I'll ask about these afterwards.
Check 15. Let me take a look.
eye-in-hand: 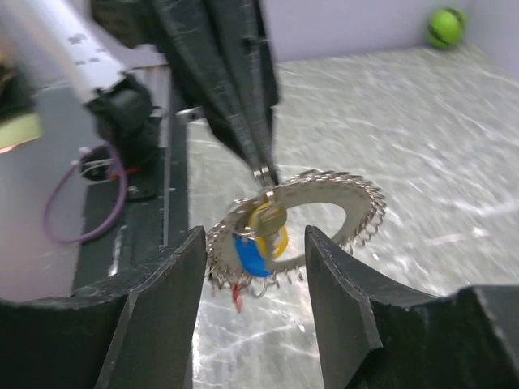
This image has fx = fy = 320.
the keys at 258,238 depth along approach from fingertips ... 2.5 cm
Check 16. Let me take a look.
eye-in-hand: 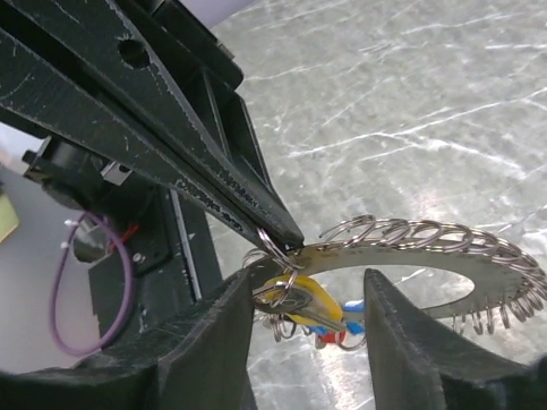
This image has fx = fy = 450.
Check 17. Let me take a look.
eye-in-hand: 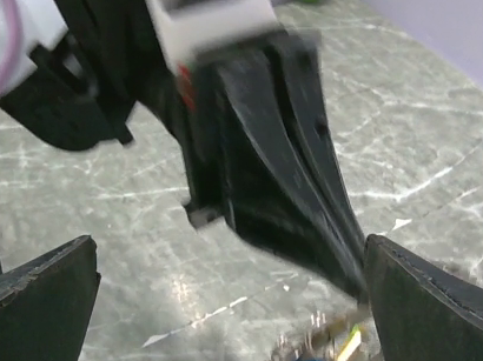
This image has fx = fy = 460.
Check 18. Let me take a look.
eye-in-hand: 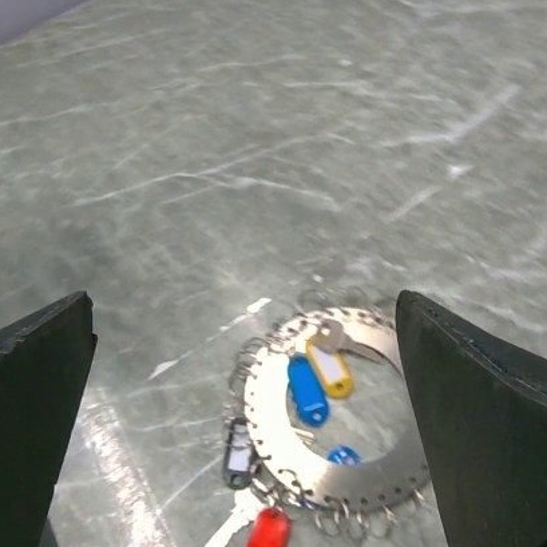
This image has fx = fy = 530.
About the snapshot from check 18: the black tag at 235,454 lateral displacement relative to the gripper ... 1.2 cm left
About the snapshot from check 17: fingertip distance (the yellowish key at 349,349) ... 9.6 cm
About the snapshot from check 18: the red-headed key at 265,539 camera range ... 32.6 cm
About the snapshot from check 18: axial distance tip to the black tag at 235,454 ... 3.5 cm
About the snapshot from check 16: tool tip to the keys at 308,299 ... 3.5 cm
